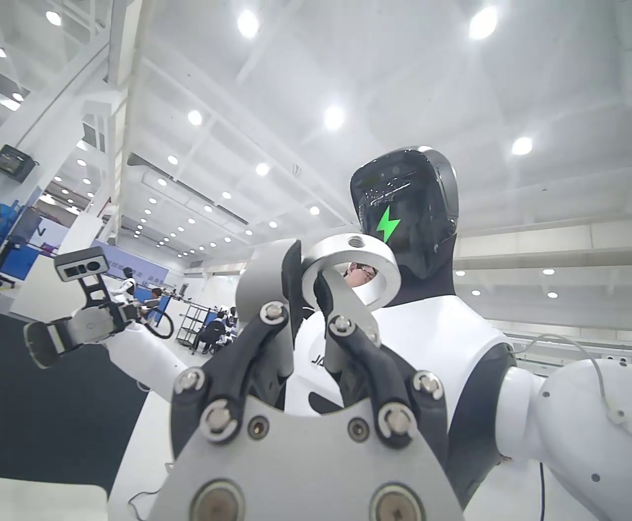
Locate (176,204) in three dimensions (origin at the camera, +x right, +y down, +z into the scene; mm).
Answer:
(-3955, -1796, 6957)

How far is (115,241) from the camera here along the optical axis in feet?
23.050

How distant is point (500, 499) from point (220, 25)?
22.093ft

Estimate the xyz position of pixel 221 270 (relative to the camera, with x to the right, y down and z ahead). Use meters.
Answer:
(-2.759, 0.216, 7.510)

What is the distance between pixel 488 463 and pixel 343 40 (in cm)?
460.8

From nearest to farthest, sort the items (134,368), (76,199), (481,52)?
1. (134,368)
2. (481,52)
3. (76,199)

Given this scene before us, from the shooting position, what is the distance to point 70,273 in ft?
1.104

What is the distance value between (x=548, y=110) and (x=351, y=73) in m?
3.105

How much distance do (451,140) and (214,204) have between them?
20.194 ft

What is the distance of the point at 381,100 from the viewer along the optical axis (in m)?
3.833

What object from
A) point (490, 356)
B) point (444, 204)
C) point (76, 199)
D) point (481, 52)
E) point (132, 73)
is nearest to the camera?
point (490, 356)

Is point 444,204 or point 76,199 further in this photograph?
point 76,199

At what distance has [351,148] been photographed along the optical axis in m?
4.650

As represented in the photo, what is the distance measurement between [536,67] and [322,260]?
505.9cm

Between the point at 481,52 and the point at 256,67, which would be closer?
the point at 481,52

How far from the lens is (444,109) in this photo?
12.086 feet

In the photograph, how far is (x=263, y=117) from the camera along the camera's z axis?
4524mm

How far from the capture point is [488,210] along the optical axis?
16.084 ft

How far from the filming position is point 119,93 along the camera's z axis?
13.577ft

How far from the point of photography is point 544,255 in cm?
459.4

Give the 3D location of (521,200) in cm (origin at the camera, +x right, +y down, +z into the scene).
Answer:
(430.9, -129.0, 452.6)

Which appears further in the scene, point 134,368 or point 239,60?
point 239,60

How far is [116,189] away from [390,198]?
8.150 metres
